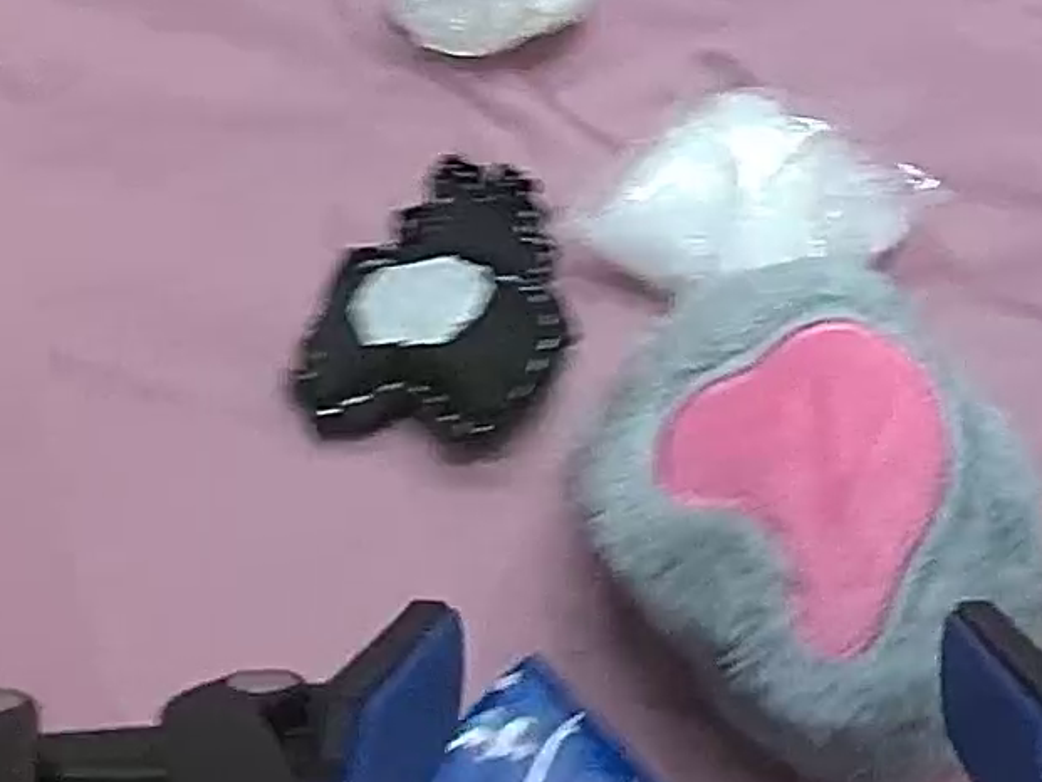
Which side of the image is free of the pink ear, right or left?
left
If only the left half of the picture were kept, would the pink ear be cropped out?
yes
